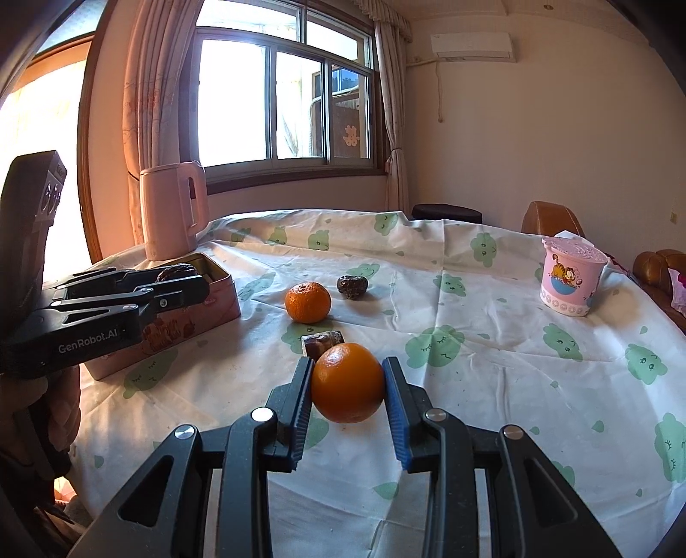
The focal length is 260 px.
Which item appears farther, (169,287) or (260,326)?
(260,326)

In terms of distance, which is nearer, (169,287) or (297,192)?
(169,287)

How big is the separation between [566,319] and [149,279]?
434 millimetres

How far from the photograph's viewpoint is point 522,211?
1864 mm

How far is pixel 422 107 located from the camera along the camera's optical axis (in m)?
2.02

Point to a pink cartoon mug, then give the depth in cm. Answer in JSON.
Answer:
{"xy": [570, 279], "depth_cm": 23.7}

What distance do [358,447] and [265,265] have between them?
326mm

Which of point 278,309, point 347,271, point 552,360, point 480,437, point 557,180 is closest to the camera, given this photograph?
point 480,437

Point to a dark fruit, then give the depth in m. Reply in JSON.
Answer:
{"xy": [353, 286], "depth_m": 0.302}

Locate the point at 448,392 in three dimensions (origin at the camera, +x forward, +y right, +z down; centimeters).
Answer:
(17.5, 7.6, 7.1)

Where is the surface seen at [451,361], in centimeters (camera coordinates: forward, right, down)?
(20.3, 8.8, 5.5)

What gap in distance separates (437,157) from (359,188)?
90.1cm

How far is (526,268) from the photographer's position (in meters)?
0.35

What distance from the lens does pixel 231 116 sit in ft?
3.83

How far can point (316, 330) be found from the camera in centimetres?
25.6

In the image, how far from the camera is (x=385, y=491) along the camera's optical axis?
0.363 feet

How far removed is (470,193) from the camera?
6.942 feet

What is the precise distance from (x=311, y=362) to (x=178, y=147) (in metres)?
1.36

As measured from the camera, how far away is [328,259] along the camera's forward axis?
42.9cm
